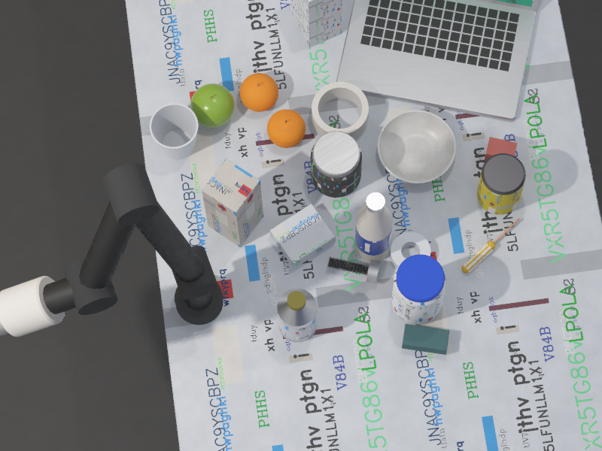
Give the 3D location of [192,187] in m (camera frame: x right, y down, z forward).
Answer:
(-0.187, -0.065, 3.492)

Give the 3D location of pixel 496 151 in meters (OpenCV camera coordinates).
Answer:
(0.332, -0.126, 3.458)

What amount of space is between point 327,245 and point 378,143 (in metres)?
0.197

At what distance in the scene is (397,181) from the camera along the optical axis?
349.1cm

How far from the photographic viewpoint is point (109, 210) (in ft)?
9.362

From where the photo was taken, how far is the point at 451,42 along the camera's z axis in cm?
355.8

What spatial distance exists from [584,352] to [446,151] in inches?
16.50

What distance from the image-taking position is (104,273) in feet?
9.660

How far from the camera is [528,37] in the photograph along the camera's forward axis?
3.560 m

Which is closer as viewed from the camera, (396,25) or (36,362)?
(396,25)

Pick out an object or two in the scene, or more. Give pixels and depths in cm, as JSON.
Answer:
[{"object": "bottle", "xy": [297, 315], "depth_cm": 329.2}, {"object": "bowl", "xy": [416, 146], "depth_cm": 350.7}]

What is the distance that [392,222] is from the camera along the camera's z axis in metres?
3.322

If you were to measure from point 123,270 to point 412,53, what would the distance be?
0.940 meters

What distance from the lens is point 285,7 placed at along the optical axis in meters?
3.598

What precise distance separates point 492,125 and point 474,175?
9.9 centimetres

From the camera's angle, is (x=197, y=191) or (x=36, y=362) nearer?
(x=197, y=191)

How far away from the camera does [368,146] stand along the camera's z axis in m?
3.512
